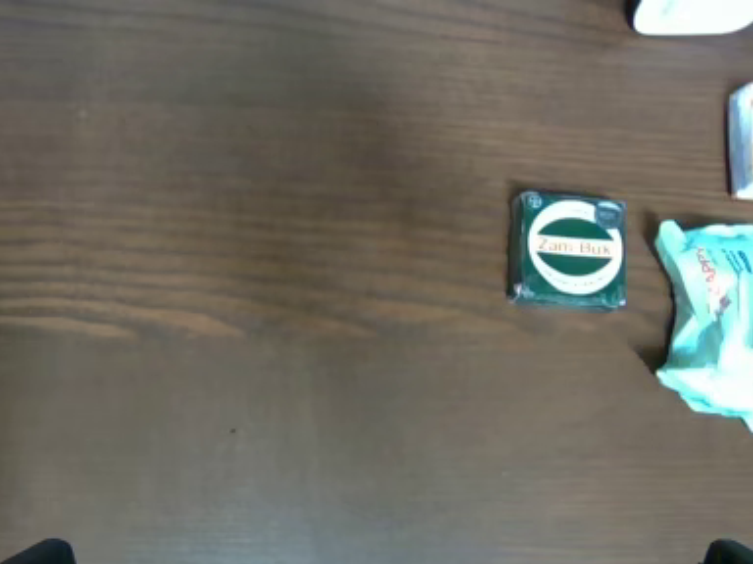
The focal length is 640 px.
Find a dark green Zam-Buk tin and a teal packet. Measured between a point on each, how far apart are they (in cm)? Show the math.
Dark green Zam-Buk tin: at (565, 261), depth ≈ 36.2 cm
Teal packet: at (714, 257), depth ≈ 36.9 cm
Gap across the image ≈ 9.0 cm
Depth gap = 36.9 − 36.2 = 0.7 cm
Total distance = √(gap across the image² + depth gap²) = √(9.0² + 0.7²) = 9.0 cm
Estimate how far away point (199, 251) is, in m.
0.368
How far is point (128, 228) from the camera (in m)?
0.366
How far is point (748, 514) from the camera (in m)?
0.376
